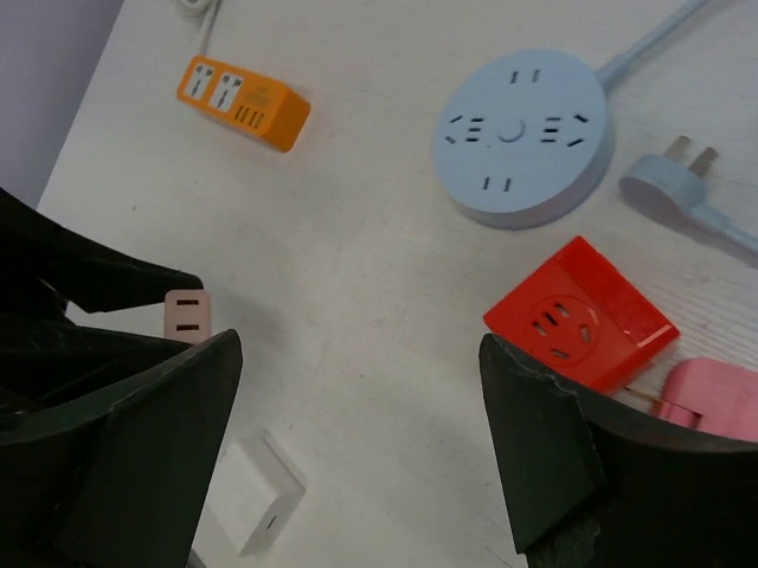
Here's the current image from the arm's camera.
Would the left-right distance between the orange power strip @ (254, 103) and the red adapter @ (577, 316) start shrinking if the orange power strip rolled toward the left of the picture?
no
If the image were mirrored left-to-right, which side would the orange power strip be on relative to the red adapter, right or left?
right
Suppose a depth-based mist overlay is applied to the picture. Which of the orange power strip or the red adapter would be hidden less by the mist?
the red adapter
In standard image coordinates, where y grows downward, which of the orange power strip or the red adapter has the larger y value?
the red adapter
